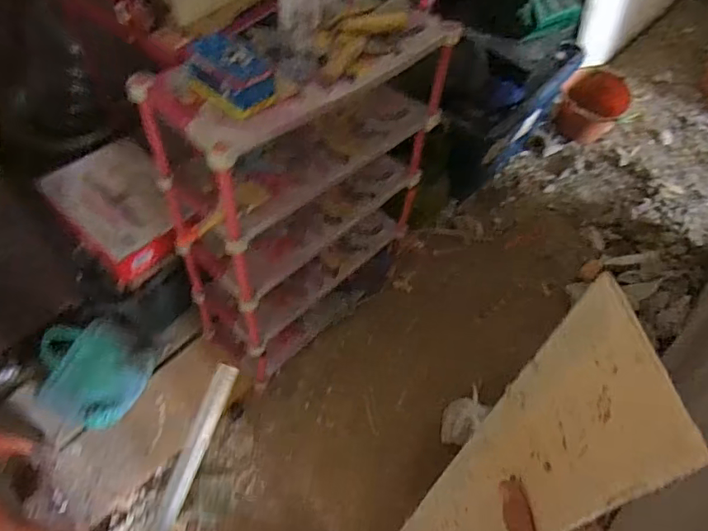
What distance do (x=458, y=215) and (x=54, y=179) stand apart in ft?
4.367

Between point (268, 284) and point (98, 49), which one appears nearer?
point (268, 284)

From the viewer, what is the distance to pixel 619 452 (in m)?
0.332

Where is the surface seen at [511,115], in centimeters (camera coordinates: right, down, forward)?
(52.7, -50.2, 183.3)

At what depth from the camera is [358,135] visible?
4.069ft

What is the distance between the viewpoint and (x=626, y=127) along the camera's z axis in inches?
89.85

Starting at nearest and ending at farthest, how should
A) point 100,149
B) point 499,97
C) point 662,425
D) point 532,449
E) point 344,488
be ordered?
point 662,425 < point 532,449 < point 344,488 < point 100,149 < point 499,97

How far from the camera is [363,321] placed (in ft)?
5.730

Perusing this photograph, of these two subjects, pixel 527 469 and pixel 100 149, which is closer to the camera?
pixel 527 469

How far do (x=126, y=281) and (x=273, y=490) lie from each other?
694 mm

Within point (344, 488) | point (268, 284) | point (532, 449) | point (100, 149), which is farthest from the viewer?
point (100, 149)

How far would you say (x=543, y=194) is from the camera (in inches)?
84.51

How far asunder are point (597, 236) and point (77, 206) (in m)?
1.781

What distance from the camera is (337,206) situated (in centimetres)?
135.9

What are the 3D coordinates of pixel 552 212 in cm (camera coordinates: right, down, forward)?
(78.3, -20.3, 213.4)

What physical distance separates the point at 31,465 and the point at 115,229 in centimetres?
66.8

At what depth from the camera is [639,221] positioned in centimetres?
199.6

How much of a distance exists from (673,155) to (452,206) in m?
0.964

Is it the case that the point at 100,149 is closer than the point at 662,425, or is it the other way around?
the point at 662,425

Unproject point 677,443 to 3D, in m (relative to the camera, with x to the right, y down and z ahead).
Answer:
(0.175, 0.098, 0.287)

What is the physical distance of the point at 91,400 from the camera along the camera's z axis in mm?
1473

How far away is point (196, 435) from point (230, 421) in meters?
0.898

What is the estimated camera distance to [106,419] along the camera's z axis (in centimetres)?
145.7
